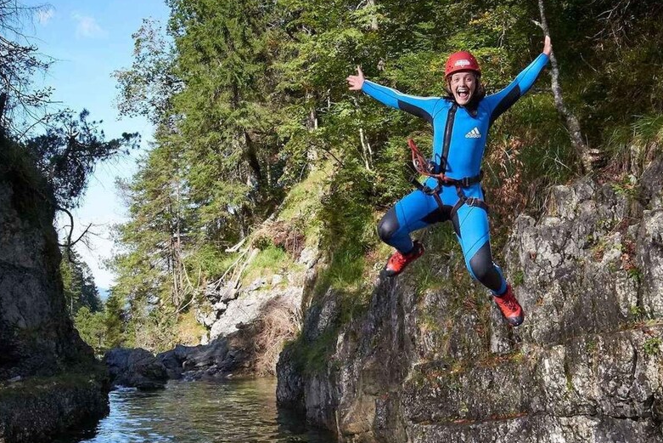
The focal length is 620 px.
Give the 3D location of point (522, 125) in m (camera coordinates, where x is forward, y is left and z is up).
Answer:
(11.96, -3.69, 1.85)

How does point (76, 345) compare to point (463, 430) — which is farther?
point (76, 345)

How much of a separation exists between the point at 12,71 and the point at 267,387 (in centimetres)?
1462

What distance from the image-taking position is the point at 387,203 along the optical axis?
17.4 metres

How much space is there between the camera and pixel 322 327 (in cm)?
1776

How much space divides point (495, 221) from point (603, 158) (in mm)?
2276

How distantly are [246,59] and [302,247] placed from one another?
1027 cm

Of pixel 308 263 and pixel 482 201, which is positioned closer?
pixel 482 201

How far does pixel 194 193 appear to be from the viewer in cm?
3818

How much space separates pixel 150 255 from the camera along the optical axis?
43353 millimetres

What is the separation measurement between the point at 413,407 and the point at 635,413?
11.9 ft

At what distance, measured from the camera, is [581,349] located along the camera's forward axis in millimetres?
8145

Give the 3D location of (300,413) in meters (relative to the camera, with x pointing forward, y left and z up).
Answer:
(16.94, 0.84, -5.25)

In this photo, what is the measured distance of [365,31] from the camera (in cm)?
1644

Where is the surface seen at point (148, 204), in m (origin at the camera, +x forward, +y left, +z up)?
(40.55, 12.02, 1.12)

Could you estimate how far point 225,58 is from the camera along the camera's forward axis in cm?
3268

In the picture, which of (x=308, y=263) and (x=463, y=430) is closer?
(x=463, y=430)

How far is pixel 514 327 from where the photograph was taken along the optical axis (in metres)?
9.49

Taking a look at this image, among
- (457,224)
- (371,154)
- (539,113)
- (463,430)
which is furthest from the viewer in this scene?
(371,154)

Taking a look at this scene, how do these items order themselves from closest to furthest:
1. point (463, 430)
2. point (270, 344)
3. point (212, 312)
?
1. point (463, 430)
2. point (270, 344)
3. point (212, 312)

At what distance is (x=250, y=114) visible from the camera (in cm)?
3190

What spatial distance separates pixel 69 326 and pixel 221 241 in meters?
19.9

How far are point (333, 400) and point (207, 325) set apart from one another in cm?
2260
